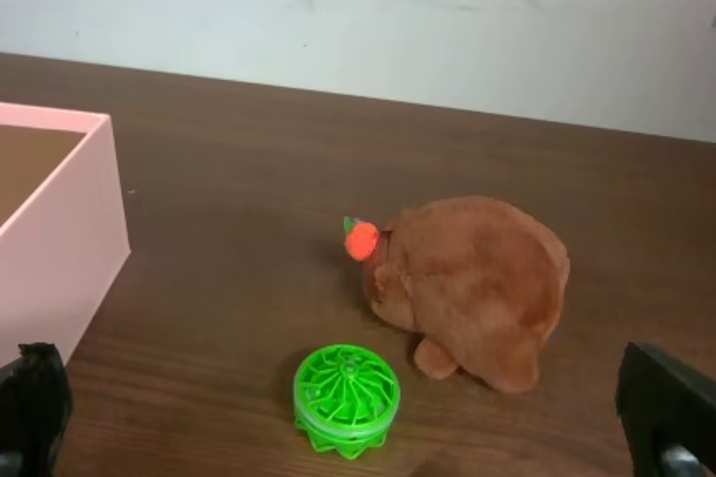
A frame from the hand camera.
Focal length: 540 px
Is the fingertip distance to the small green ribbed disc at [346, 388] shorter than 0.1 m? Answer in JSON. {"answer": false}
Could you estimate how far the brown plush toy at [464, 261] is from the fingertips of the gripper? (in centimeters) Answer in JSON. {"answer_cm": 19.6}
